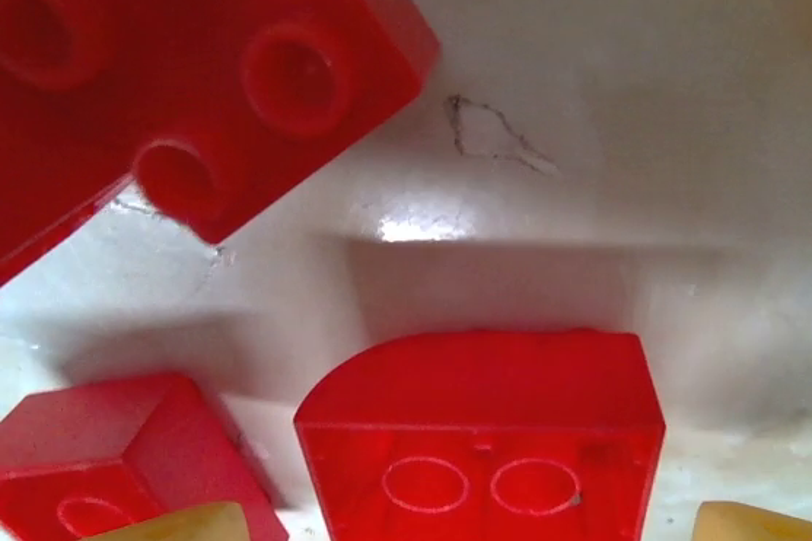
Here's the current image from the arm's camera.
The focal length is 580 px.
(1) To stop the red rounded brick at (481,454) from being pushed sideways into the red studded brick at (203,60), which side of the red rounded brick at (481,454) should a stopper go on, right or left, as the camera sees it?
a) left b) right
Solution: a)
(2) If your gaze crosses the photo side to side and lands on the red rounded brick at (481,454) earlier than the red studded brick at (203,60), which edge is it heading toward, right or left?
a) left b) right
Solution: a)
